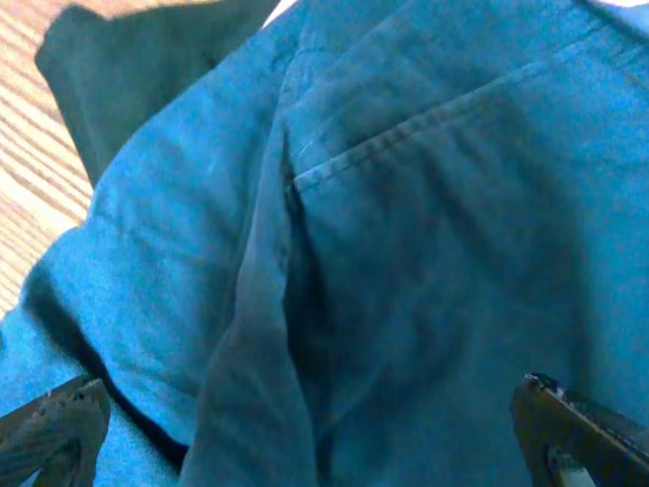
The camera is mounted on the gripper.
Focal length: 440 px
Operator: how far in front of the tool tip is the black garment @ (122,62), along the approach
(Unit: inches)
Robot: approx. 6.8 inches
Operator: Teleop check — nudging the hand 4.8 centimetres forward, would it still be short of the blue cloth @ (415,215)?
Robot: yes
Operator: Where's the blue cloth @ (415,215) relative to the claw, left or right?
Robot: right
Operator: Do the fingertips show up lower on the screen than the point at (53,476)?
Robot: no
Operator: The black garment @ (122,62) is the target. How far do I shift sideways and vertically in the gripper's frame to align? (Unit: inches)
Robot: left 3.9 inches, then up 2.2 inches
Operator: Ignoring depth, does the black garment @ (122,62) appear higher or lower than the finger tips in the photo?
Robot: higher
